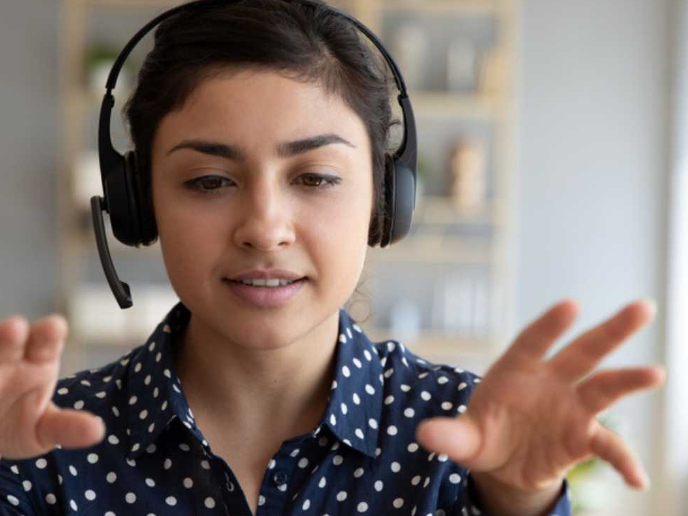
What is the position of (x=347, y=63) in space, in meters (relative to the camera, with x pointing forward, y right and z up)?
(1.24, 0.00, 0.20)

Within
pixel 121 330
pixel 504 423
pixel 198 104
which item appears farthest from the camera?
pixel 121 330

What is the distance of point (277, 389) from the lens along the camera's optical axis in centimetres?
122

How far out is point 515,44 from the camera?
15.0ft

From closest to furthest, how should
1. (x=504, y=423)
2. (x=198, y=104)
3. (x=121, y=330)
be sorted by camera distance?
1. (x=504, y=423)
2. (x=198, y=104)
3. (x=121, y=330)

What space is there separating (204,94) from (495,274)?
138 inches

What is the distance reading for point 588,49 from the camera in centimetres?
474

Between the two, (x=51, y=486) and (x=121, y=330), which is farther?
(x=121, y=330)

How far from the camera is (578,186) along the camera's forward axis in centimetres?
474

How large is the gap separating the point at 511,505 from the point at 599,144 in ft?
13.1

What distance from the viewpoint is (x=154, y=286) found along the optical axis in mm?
4631

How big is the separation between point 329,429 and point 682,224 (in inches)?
145

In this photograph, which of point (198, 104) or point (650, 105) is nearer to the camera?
point (198, 104)

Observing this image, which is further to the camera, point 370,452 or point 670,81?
point 670,81

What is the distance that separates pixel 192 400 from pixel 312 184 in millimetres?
279

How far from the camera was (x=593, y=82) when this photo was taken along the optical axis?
474 centimetres

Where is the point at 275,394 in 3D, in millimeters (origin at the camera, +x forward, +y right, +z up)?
(1219, -71, -141)

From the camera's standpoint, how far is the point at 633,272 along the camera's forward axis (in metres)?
4.73

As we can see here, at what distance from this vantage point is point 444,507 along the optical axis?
3.84ft

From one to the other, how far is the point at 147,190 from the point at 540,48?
369 centimetres

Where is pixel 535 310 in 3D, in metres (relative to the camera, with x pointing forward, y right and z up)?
(4.74, 0.77, -0.21)

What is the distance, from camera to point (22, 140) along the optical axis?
474 centimetres

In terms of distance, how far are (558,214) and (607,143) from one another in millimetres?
342
